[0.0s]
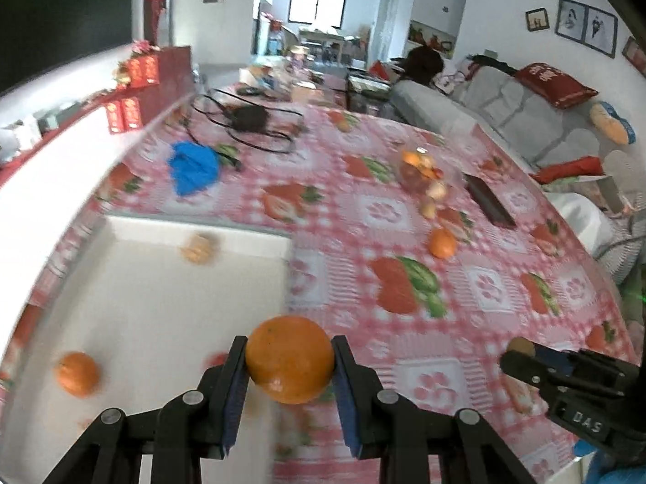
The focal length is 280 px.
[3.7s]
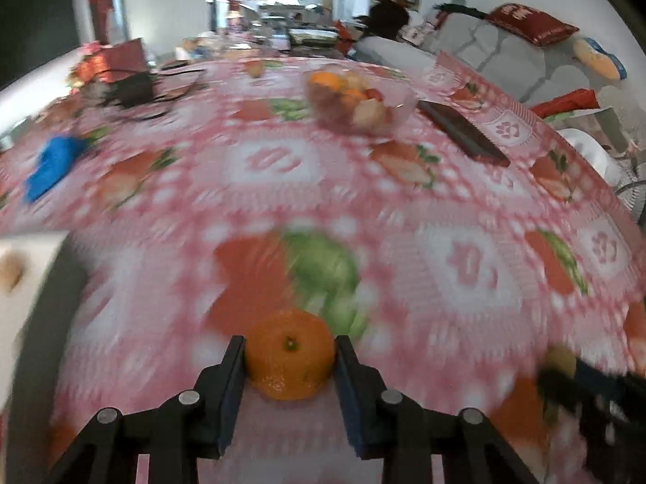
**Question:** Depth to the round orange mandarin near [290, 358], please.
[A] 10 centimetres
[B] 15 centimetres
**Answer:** A

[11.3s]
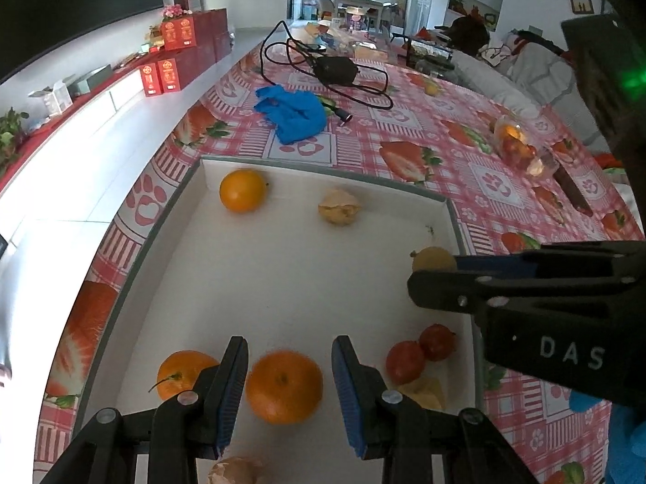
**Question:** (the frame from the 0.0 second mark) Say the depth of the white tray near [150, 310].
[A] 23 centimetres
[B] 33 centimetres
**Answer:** A

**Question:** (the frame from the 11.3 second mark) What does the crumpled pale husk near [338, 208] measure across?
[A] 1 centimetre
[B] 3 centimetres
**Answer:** B

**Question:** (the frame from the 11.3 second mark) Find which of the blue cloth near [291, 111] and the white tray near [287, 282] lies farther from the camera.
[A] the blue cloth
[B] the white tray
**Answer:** A

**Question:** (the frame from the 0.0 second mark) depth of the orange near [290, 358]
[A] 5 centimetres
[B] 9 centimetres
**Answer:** B

